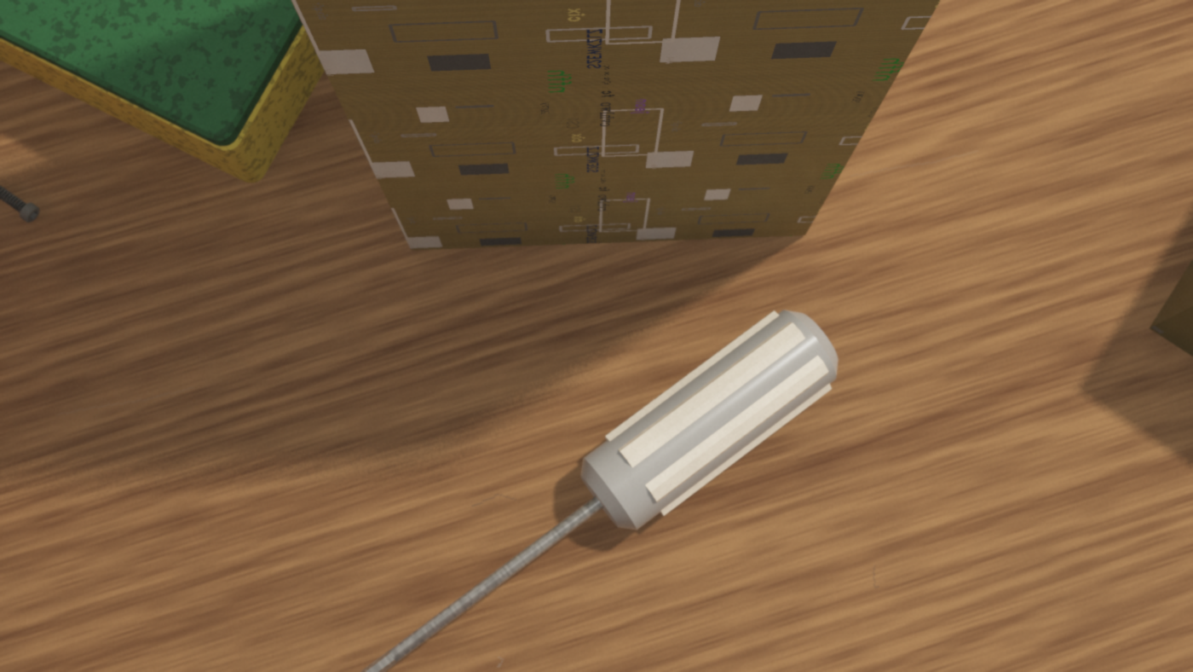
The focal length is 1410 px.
The depth of the surface at (327, 9) is 8.3 inches.
The screwdriver at (680, 441) is at a depth of 12.6 inches.
Measured point to point, the screwdriver at (680, 441) and the surface at (273, 159) are 4.9 inches apart.
